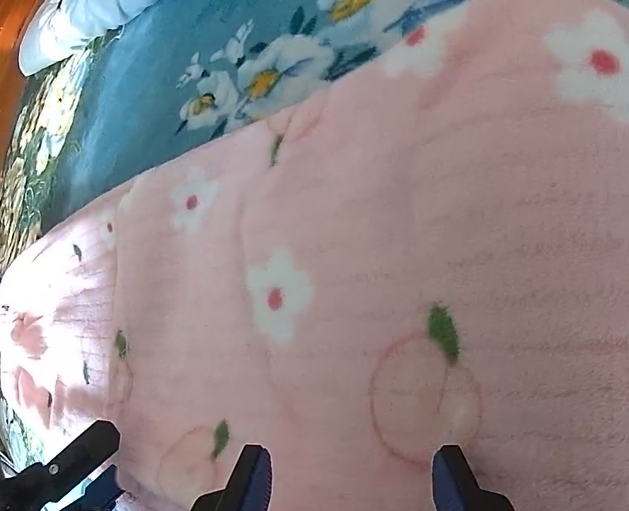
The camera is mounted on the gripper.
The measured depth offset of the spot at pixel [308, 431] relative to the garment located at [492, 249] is three centimetres.
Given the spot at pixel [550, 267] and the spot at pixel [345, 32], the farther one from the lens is the spot at pixel [345, 32].
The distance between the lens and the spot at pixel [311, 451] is fourteen centimetres.
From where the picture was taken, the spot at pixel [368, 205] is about fourteen centimetres away.
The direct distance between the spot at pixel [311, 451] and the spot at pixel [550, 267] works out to ten centimetres.
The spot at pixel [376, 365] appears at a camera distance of thirteen centimetres.
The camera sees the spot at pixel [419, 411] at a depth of twelve centimetres.
